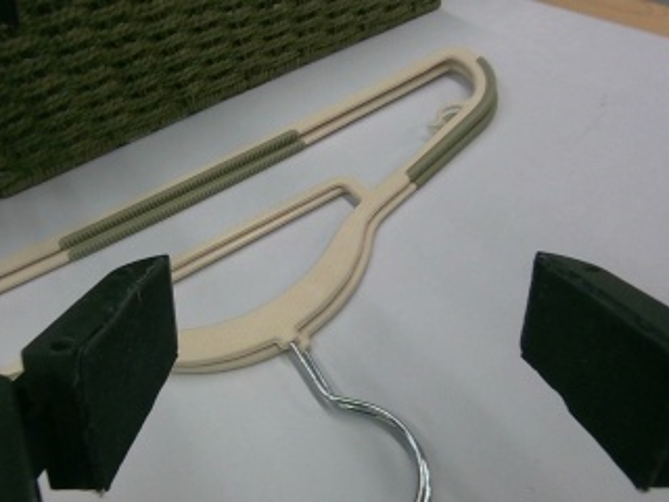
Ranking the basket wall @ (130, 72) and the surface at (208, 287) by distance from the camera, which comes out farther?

basket wall @ (130, 72)

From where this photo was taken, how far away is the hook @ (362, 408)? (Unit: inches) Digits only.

6.7

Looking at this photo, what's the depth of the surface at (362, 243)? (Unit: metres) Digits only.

0.222

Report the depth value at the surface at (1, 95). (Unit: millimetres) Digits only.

243

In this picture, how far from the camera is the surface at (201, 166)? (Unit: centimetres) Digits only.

28.0

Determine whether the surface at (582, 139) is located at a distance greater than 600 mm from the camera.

No.

